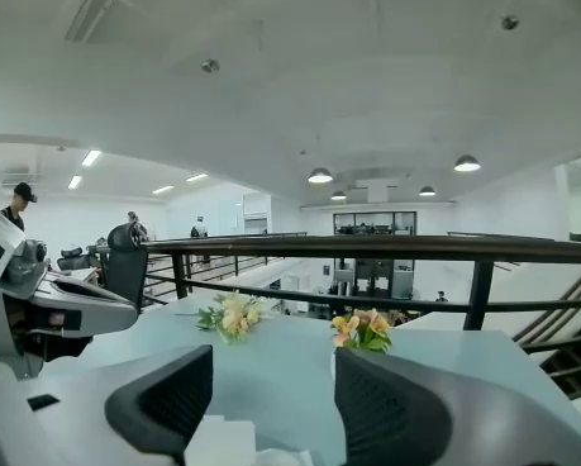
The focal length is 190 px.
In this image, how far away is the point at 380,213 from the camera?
614.2 centimetres

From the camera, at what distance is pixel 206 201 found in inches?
206.27

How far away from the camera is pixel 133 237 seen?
899 millimetres

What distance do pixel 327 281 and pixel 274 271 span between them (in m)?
3.24

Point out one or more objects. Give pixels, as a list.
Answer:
- wipe (220, 448)

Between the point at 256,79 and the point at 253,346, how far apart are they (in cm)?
354.0

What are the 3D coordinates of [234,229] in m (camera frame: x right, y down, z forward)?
(-1.506, -0.103, 5.057)

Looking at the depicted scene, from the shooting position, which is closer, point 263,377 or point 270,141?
point 263,377

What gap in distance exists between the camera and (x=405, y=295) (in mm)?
6394

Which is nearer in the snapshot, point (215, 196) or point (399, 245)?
point (399, 245)

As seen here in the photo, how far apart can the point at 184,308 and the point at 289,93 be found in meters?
3.60

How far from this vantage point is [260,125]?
3.84m

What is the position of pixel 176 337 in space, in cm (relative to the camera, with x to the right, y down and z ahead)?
(-31.4, 28.5, 42.5)

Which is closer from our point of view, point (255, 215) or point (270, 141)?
point (270, 141)

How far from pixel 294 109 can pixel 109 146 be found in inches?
120.74

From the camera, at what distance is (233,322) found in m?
0.45

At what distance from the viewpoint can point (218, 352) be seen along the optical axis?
378 mm

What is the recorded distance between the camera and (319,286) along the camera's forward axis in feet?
23.55
